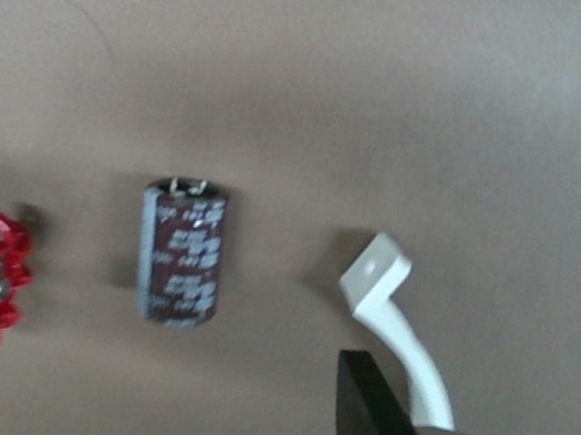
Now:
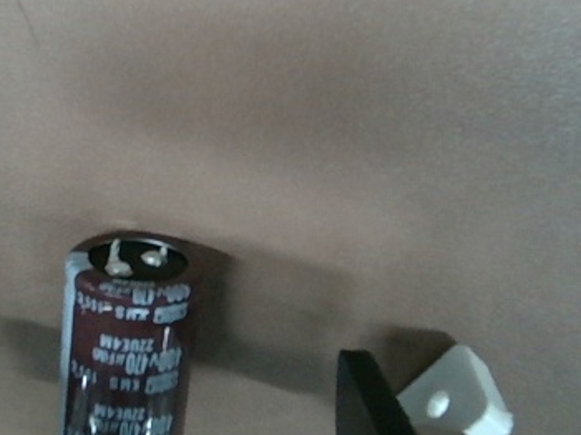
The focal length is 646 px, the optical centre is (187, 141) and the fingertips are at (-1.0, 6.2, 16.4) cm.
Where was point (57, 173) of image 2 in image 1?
[129, 144]
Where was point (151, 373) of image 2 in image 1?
[204, 253]
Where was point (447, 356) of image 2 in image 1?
[373, 241]
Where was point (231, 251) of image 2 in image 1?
[241, 186]
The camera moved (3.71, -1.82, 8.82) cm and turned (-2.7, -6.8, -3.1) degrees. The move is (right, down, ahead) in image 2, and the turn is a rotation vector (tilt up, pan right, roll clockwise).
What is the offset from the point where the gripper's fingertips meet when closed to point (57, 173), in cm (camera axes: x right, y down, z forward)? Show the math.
In image 1: (129, 144)
Lens distortion: small
Corrected for the turn = (129, 144) rotated by (2.7, 6.8, 3.1) degrees = (207, 113)
Parallax in x = 207 - 57 = 150 px
Pixels from centre = 207 - 187 = 20 px
Depth = (focal length · move right - pixels from centre · move ahead) / parallax = (646 · 3.71 - 20 · 8.82) / 150 = (2396.66 - 176.4) / 150 = 2220.26 / 150 = 14.8 cm
Right of the camera = (x - centre x) · depth / focal length = (57 - 187) · 14.8 / 646 = -3.0 cm
Down from the camera = (y - centre y) · depth / focal length = (173 - 141) · 14.8 / 646 = 0.7 cm
From the fingertips = (right, down, depth) - fingertips = (-3.0, 0.7, 14.8) - (-1.0, 6.2, 16.4) = (-2.0, -5.5, -1.6) cm
If I closed now, would that point be between the fingertips? no
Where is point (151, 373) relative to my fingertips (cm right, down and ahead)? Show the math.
In image 1: (204, 253)
Lens distortion: small
Corrected for the turn = (204, 253) rotated by (2.7, 6.8, 3.1) degrees = (276, 226)
Parallax in y = 226 - 373 = -147 px
Pixels from centre = 226 - 141 = 85 px
Depth = (focal length · move down - pixels from centre · move ahead) / parallax = (646 · (-1.82) - 85 · 8.82) / (-147) = (-1175.72 - 749.7) / (-147) = -1925.42 / (-147) = 13.1 cm
Right of the camera = (x - centre x) · depth / focal length = (151 - 187) · 13.1 / 646 = -0.7 cm
Down from the camera = (y - centre y) · depth / focal length = (373 - 141) · 13.1 / 646 = 4.7 cm
From the fingertips = (right, down, depth) - fingertips = (-0.7, 4.7, 13.1) - (-1.0, 6.2, 16.4) = (0.3, -1.5, -3.3) cm
If I closed now, would that point be between the fingertips? maybe
